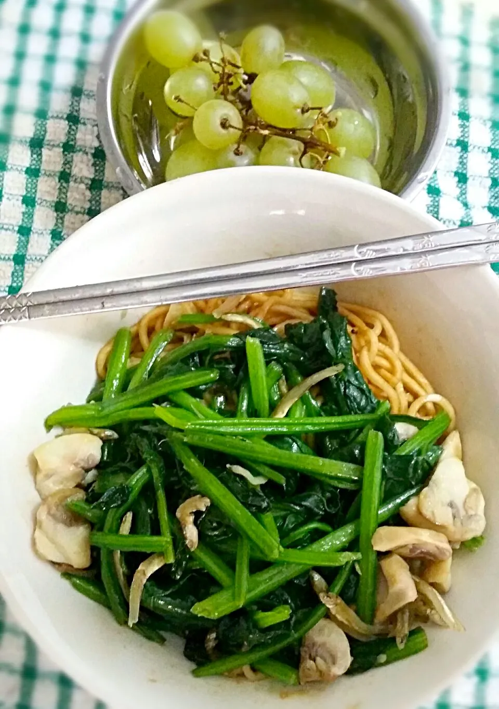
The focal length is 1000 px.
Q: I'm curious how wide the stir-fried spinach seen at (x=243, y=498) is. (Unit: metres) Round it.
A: 0.13 m.
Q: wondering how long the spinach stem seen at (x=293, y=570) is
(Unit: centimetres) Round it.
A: 8 cm.
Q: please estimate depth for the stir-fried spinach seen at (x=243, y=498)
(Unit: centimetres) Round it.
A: 33 cm.
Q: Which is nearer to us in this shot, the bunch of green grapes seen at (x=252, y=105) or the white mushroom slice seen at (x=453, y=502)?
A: The white mushroom slice.
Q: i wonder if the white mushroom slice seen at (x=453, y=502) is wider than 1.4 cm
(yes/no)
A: Yes.
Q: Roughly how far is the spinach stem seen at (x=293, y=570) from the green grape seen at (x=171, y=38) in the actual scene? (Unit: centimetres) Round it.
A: 22 cm.
